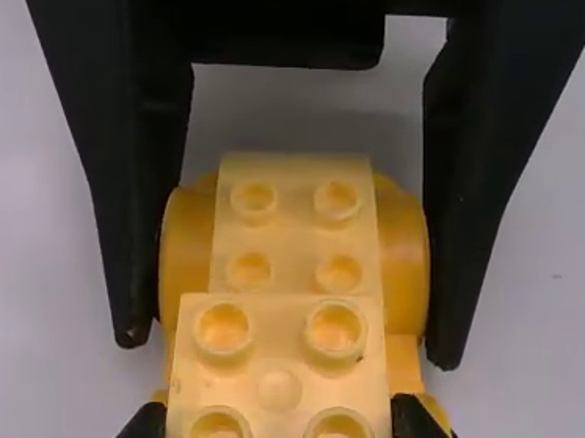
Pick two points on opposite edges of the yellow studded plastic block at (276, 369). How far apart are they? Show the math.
Actual size: about 3.3 cm
Opposite edges: (171, 369), (386, 369)
Size in the image = 386 - 171 = 215 px
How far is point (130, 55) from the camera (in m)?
0.112
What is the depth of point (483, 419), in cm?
13.7
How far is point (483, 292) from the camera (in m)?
0.155
